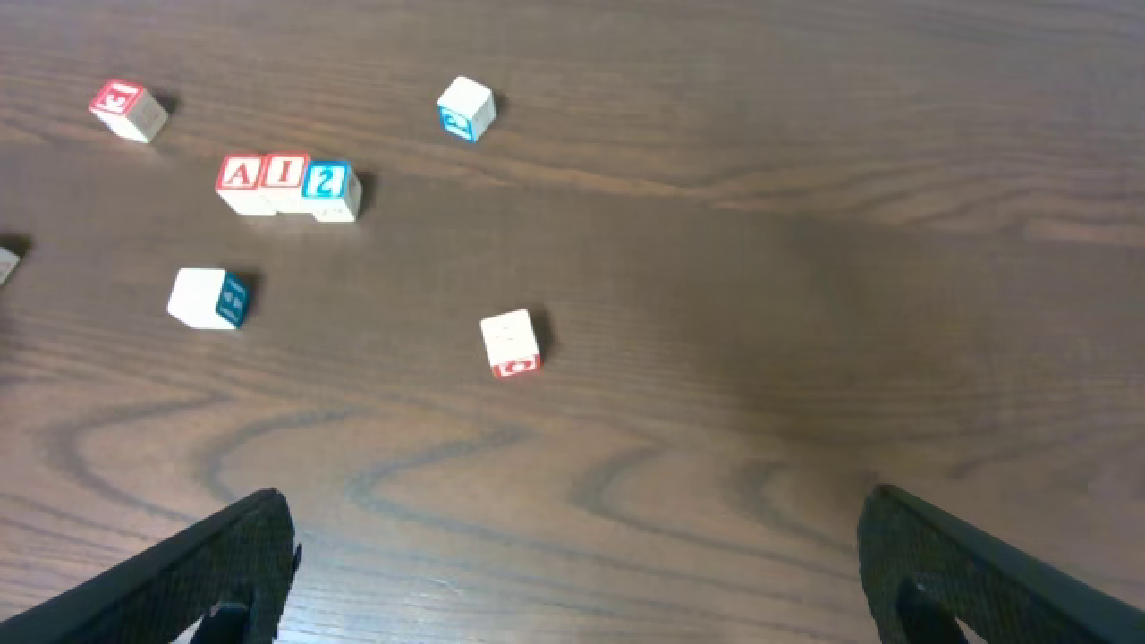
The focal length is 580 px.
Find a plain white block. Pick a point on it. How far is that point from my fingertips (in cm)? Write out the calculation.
Where the fingertips would meet: pixel (566, 532), depth ≈ 9.5 cm
Plain white block: pixel (507, 330), depth ≈ 35.7 cm
Ahead = object depth - fingertip depth = 35.7 - 9.5 = 26.2 cm
Right of the fingertips ≈ -3.7 cm
Down from the fingertips ≈ -2.8 cm
Distance = sqrt(ahead^2 + right^2 + down^2) = sqrt(26.2^2 + (-3.7)^2 + (-2.8)^2) = 26.6 cm
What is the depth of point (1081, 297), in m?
0.393
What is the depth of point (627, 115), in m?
0.454
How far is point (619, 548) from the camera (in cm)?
33.6
